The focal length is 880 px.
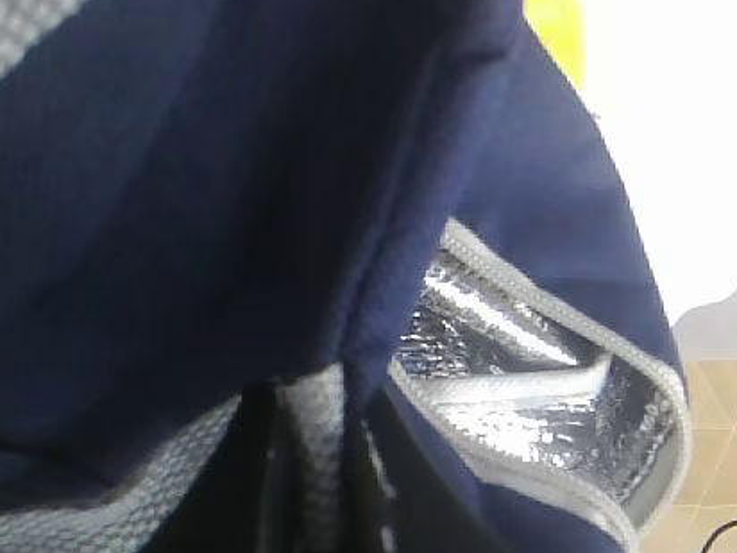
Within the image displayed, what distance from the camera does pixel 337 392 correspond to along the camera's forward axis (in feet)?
0.34

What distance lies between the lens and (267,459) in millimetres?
95

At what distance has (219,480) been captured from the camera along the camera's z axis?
0.09 meters

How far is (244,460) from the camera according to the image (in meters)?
0.09

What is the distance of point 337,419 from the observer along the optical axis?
0.339 feet
